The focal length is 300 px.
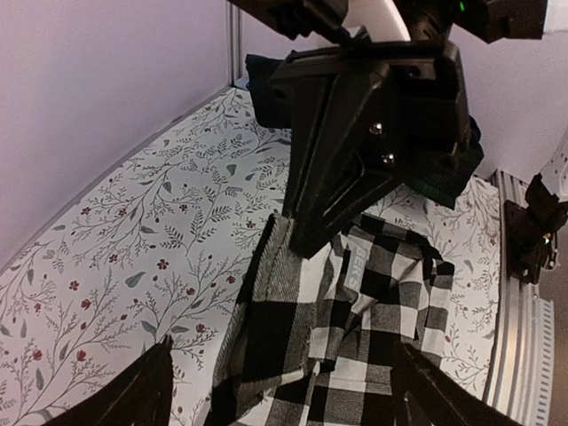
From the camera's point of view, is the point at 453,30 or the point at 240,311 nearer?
the point at 240,311

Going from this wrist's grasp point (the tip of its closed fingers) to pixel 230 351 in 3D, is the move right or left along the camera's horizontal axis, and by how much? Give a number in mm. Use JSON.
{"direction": "left", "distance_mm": 22}

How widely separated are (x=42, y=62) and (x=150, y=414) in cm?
49.5

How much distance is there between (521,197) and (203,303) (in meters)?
0.689

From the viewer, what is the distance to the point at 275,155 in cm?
56.6

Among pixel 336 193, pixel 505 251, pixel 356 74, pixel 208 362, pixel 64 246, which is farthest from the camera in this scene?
pixel 505 251

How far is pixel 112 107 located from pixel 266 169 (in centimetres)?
31.9

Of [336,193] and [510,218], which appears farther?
[510,218]

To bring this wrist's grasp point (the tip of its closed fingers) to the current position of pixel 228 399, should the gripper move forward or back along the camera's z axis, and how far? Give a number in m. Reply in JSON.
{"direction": "forward", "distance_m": 0.018}

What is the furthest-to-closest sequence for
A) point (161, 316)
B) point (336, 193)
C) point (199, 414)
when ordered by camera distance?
point (161, 316) → point (199, 414) → point (336, 193)

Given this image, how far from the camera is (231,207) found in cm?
47.4

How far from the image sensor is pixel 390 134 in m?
0.130

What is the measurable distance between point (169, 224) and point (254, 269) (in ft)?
1.180

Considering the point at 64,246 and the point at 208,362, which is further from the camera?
the point at 64,246

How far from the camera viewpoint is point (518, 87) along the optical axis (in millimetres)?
466

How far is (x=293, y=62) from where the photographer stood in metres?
0.154

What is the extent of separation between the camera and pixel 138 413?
6.5 cm

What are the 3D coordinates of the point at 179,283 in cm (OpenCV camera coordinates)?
(-13.5, 9.9, 37.9)

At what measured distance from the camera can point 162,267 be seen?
392 millimetres

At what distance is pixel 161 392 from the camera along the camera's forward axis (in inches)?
3.15

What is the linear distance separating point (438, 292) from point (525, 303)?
18.4 cm

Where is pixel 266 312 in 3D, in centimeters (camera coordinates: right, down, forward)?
(-0.6, 4.4, 12.2)

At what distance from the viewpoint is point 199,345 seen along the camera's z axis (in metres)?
0.325

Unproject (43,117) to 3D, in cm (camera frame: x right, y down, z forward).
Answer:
(-37.8, -14.5, 36.3)

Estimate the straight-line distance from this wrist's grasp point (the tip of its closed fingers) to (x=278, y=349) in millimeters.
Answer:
37

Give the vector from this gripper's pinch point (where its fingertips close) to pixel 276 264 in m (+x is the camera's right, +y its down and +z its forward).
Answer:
(-0.002, -0.029, 0.029)

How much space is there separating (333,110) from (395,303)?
298 mm
